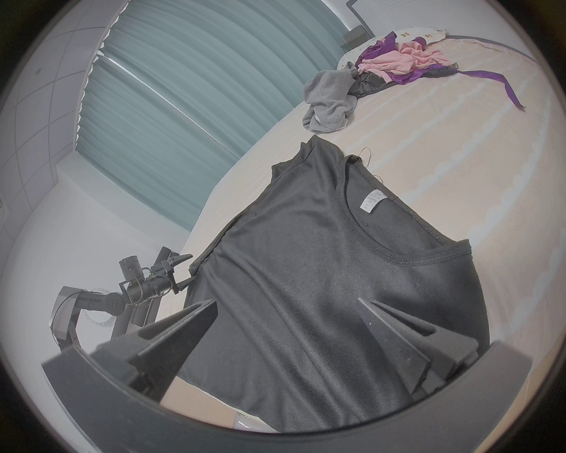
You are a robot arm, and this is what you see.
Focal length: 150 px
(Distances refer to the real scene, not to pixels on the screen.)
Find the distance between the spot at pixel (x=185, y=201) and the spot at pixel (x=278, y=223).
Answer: 220.0 centimeters.
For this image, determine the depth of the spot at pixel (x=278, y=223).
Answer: 27.5 centimeters.
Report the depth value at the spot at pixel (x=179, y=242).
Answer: 221.4 centimeters.
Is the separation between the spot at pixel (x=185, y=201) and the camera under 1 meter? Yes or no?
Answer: No.
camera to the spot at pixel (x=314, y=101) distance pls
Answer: 31.2 centimeters.
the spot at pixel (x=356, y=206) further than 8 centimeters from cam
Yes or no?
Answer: Yes.
